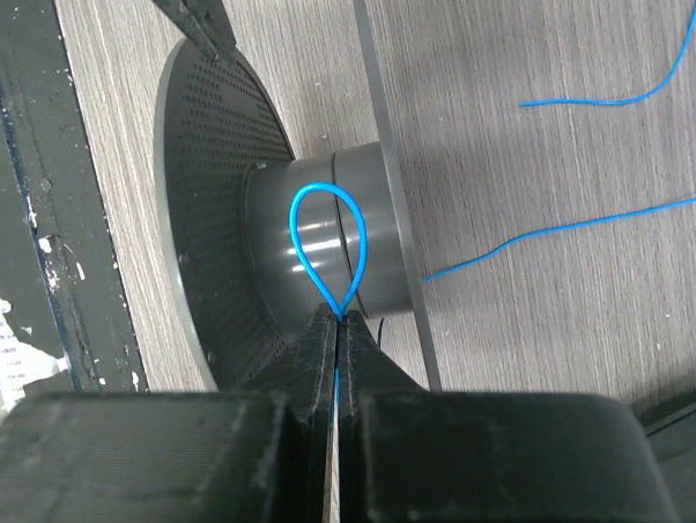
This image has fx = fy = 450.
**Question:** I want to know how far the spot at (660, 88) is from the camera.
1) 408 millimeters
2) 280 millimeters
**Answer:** 2) 280 millimeters

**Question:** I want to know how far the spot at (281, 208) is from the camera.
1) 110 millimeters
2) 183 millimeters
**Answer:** 2) 183 millimeters

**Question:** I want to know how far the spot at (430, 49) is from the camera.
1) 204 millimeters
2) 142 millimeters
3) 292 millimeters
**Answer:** 3) 292 millimeters

